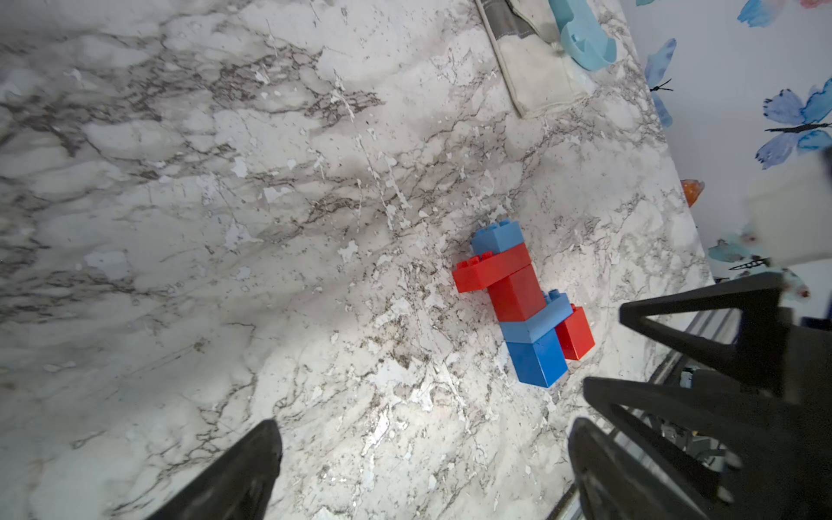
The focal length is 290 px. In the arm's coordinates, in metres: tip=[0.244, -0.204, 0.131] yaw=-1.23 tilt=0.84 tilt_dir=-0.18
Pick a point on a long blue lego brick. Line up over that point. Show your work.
Long blue lego brick: pixel (527, 331)
Going straight down, the gripper lands at: (333, 383)
Gap right in the image ≈ 0.150 m
Gap up in the image ≈ 0.033 m
Image right, in the arm's axes = (cos(yaw), sin(yaw)) = (cos(-1.23), sin(-1.23)) = (0.334, -0.942)
Image up, in the arm's axes = (-sin(yaw), cos(yaw)) = (0.942, 0.334)
Move = gap right × image right + gap up × image up = 0.150 × (0.334, -0.942) + 0.033 × (0.942, 0.334) = (0.081, -0.130) m
Goal = tip + move = (0.244, -0.204) + (0.081, -0.130) = (0.325, -0.334) m
Distance to move = √(0.081² + (-0.130)²) = 0.153 m
Lined up before moving (within 0.02 m)? 0.153 ≥ 0.02, so no
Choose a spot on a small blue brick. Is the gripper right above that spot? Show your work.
Small blue brick: pixel (495, 239)
Going straight down, the gripper lands at: (333, 383)
Gap right in the image ≈ 0.117 m
Gap up in the image ≈ 0.102 m
Image right, in the arm's axes = (cos(yaw), sin(yaw)) = (cos(-1.23), sin(-1.23)) = (0.334, -0.942)
Image up, in the arm's axes = (-sin(yaw), cos(yaw)) = (0.942, 0.334)
Move = gap right × image right + gap up × image up = 0.117 × (0.334, -0.942) + 0.102 × (0.942, 0.334) = (0.135, -0.076) m
Goal = tip + move = (0.244, -0.204) + (0.135, -0.076) = (0.379, -0.280) m
Distance to move = √(0.135² + (-0.076)²) = 0.155 m
Lined up (within 0.02 m)? 0.155 ≥ 0.02, so no
